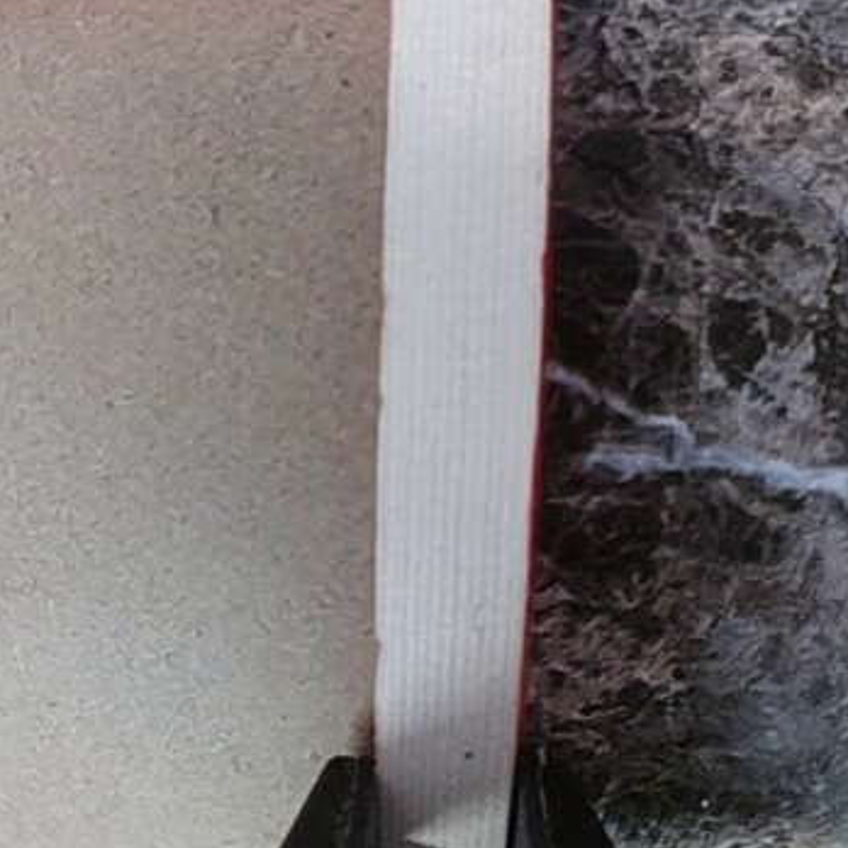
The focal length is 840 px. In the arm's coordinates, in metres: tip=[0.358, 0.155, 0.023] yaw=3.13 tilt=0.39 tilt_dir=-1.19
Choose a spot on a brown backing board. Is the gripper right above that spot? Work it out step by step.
Brown backing board: at (35, 237)
Spot straight below the gripper: (449, 780)
Error right in the image ≈ -0.057 m
Error up in the image ≈ 0.069 m
Image right, in the arm's axes = (cos(yaw), sin(yaw)) = (cos(3.13), sin(3.13)) = (-1.000, 0.012)
Image up, in the arm's axes = (-sin(yaw), cos(yaw)) = (-0.012, -1.000)
Move = error right · image right + error up · image up = -0.057 · (-1.000, 0.012) + 0.069 · (-0.012, -1.000) = (0.056, -0.070) m
Goal = tip + move = (0.358, 0.155) + (0.056, -0.070) = (0.414, 0.085) m
Length of the move = √(0.056² + (-0.070)²) = 0.090 m
Lined up (within 0.02 m)? 0.090 ≥ 0.02, so no
